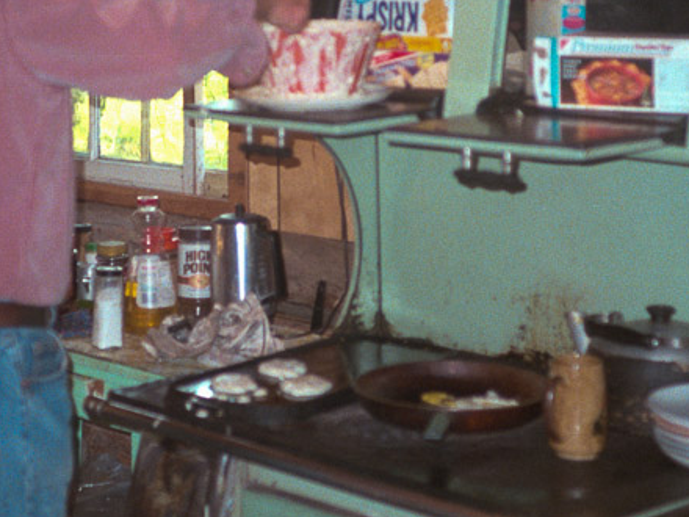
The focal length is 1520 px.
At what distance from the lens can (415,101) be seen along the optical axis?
2.28m

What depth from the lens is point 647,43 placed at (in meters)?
2.00

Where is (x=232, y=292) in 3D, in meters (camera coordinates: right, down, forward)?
(-0.22, 0.06, 2.94)

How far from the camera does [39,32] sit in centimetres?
193

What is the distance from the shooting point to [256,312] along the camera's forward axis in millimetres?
2723

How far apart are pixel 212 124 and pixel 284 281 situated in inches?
38.3

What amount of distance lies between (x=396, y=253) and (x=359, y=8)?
0.41m

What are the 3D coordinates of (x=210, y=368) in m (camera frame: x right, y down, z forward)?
(-0.22, 0.18, 2.52)

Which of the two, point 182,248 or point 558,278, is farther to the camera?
point 182,248

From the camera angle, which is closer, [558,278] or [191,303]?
[558,278]

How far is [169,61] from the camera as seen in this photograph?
193 centimetres

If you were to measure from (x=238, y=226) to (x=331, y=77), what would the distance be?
0.83 metres

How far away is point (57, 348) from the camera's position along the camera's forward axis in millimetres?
2146

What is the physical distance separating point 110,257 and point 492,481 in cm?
135

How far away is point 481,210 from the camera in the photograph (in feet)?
7.92

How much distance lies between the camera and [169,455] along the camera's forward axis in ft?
7.75

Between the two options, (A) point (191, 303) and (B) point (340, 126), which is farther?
(A) point (191, 303)

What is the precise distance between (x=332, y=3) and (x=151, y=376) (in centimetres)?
71

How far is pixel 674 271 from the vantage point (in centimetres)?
220

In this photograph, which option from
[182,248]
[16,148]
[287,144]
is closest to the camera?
[16,148]

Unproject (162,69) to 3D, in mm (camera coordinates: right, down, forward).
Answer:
(-233, -241, 1928)

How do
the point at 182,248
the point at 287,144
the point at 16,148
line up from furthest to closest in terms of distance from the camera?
the point at 182,248 > the point at 287,144 > the point at 16,148

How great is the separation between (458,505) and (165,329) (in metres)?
1.00
